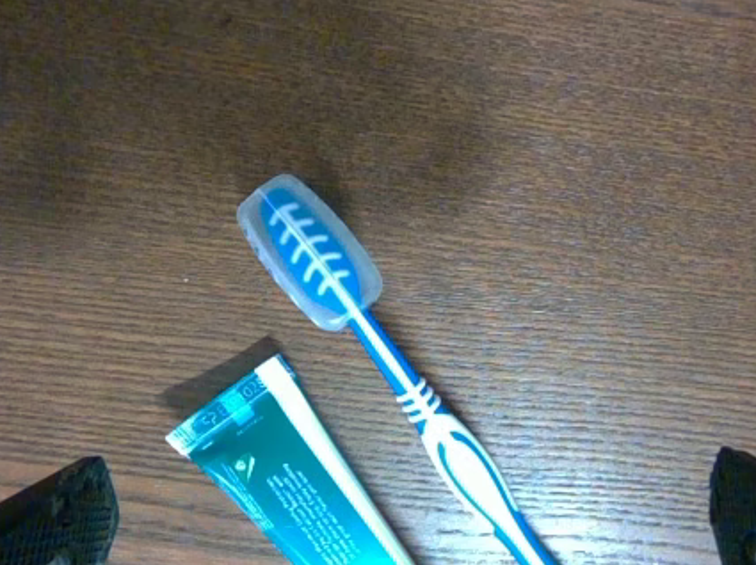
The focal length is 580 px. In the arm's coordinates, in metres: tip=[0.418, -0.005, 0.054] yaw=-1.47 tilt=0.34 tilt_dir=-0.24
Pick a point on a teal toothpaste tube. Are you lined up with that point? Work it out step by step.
Teal toothpaste tube: at (257, 441)
Where the gripper would land: (365, 383)
Offset right in the image ≈ -0.027 m
Offset up in the image ≈ -0.012 m
Image right, in the arm's axes = (cos(yaw), sin(yaw)) = (cos(-1.47), sin(-1.47)) = (0.101, -0.995)
Image up, in the arm's axes = (-sin(yaw), cos(yaw)) = (0.995, 0.101)
Move = offset right × image right + offset up × image up = -0.027 × (0.101, -0.995) + (-0.012) × (0.995, 0.101) = (-0.015, 0.026) m
Target = tip + move = (0.418, -0.005) + (-0.015, 0.026) = (0.403, 0.021) m
Length of the move = √((-0.015)² + 0.026²) = 0.030 m
Lined up (within 0.02 m)? 0.030 ≥ 0.02, so no
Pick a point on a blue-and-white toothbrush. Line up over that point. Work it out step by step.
Blue-and-white toothbrush: at (308, 247)
Where the gripper would land: (365, 383)
Offset right in the image ≈ -0.013 m
Offset up in the image ≈ 0.038 m
Image right, in the arm's axes = (cos(yaw), sin(yaw)) = (cos(-1.47), sin(-1.47)) = (0.101, -0.995)
Image up, in the arm's axes = (-sin(yaw), cos(yaw)) = (0.995, 0.101)
Move = offset right × image right + offset up × image up = -0.013 × (0.101, -0.995) + 0.038 × (0.995, 0.101) = (0.036, 0.017) m
Target = tip + move = (0.418, -0.005) + (0.036, 0.017) = (0.454, 0.012) m
Length of the move = √(0.036² + 0.017²) = 0.040 m
Lined up already (within 0.02 m)? 0.040 ≥ 0.02, so no
